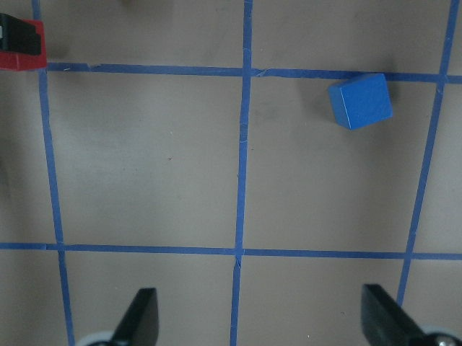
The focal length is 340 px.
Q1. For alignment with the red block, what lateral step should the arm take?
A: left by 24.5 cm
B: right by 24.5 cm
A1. A

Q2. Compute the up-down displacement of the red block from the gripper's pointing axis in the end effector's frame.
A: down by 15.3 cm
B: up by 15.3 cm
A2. B

